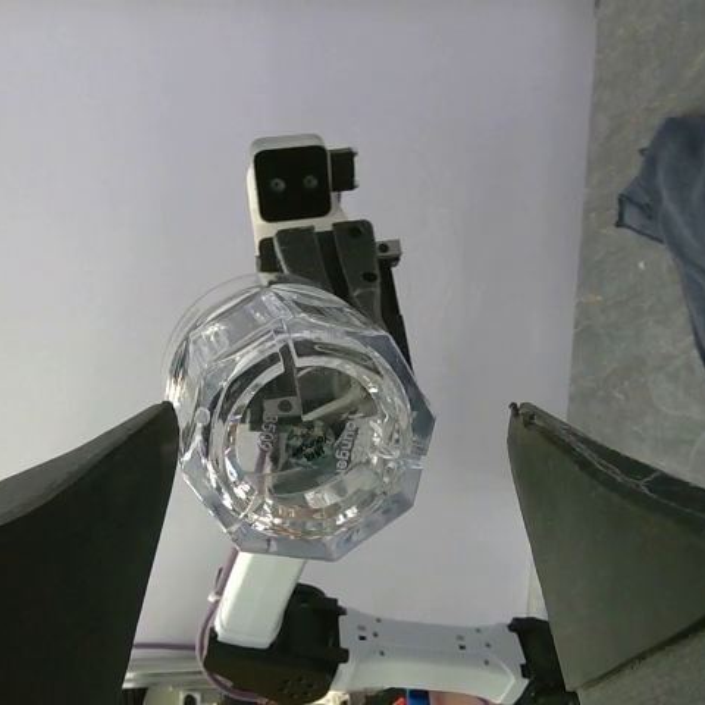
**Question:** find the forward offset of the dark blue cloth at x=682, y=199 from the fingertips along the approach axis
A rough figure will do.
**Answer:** Roughly 31 centimeters ahead of the tips.

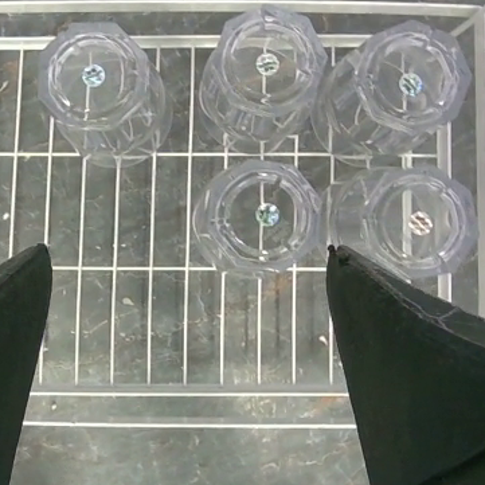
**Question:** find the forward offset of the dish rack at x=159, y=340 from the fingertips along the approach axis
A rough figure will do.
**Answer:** Roughly 10 centimeters ahead of the tips.

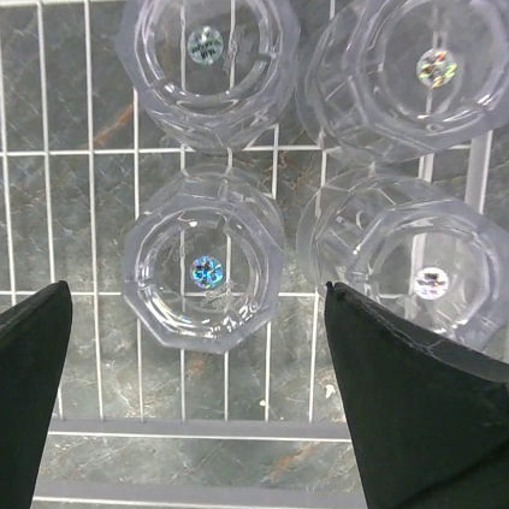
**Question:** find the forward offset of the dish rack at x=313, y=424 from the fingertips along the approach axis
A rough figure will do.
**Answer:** Roughly 3 centimeters ahead of the tips.

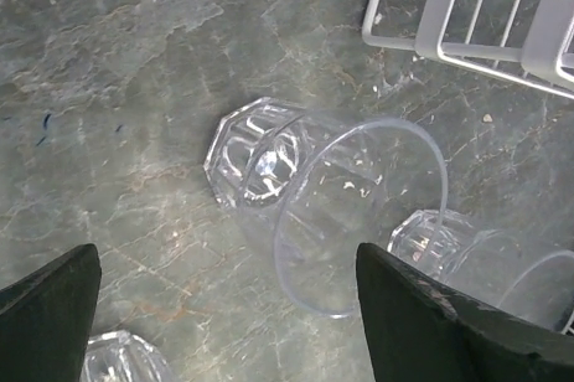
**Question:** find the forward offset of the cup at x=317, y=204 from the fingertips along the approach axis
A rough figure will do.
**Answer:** Roughly 10 centimeters ahead of the tips.

